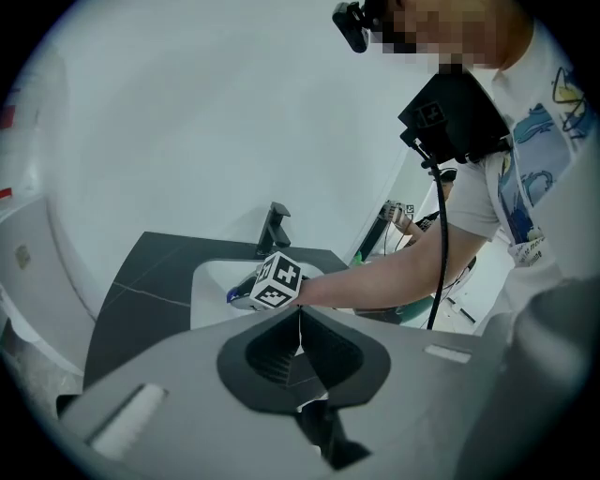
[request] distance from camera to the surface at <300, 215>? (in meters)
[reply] roughly 0.569 meters
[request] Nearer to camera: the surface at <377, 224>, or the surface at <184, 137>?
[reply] the surface at <184, 137>
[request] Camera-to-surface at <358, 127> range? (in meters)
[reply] roughly 0.470 meters
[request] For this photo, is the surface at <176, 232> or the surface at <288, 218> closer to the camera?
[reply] the surface at <176, 232>
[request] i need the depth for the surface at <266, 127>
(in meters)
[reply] roughly 0.350 meters
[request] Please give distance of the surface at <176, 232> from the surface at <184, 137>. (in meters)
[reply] roughly 0.282 meters
